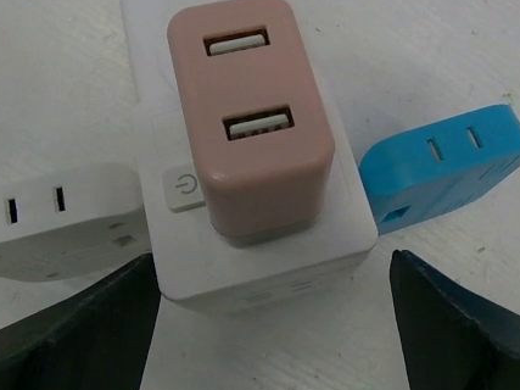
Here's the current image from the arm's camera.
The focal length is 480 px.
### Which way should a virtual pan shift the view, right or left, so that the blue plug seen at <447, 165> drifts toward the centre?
Right.

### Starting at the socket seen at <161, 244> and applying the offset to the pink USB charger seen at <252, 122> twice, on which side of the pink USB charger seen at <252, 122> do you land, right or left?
Right.

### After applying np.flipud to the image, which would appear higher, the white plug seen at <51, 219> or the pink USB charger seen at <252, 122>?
The white plug.

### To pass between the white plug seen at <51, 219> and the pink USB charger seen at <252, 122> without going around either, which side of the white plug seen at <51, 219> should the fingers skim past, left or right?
Right.

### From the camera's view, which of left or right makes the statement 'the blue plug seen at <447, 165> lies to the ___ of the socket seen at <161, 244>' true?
Right.

